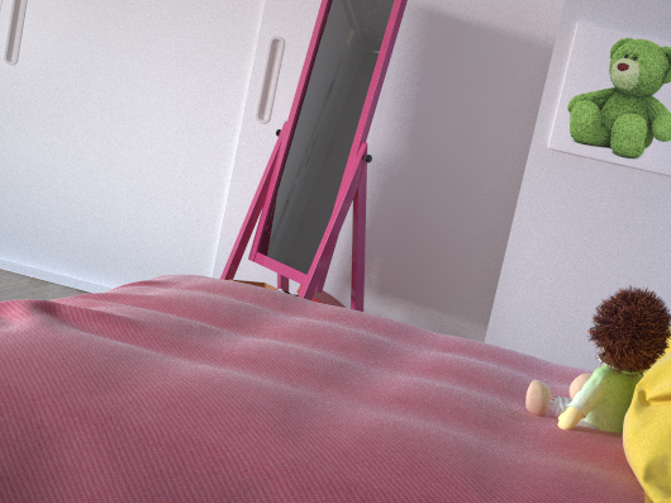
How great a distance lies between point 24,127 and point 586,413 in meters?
3.31

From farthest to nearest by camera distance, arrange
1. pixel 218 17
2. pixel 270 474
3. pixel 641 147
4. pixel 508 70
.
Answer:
pixel 218 17 > pixel 508 70 > pixel 641 147 > pixel 270 474

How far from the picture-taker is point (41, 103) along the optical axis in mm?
4840

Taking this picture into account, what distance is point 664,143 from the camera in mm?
3816

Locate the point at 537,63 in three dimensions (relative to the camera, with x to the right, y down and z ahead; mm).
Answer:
(773, -716, 4282)

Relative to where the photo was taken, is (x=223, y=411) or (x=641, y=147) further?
(x=641, y=147)

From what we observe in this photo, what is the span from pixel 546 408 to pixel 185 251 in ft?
8.71

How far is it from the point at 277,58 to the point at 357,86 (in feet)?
2.25

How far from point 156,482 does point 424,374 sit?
86 cm

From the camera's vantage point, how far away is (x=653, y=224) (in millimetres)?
3862

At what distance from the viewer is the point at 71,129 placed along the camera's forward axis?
4816mm

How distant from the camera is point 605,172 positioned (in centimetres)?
389

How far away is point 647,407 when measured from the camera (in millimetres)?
1992

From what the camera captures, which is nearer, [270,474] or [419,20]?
[270,474]

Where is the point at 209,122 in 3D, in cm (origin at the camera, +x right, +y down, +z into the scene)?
(-51, -52, 466)

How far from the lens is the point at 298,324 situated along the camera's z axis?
2.70 meters

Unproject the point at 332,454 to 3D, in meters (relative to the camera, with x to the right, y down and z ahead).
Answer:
(-0.01, 0.34, 1.86)

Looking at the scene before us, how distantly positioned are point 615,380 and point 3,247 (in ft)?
11.0

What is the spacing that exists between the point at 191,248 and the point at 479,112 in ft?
4.33

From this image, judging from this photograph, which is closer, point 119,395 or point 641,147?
point 119,395

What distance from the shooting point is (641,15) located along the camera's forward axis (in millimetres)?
3820

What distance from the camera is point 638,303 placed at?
2235 millimetres

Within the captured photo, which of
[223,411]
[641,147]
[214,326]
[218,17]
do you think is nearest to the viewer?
[223,411]
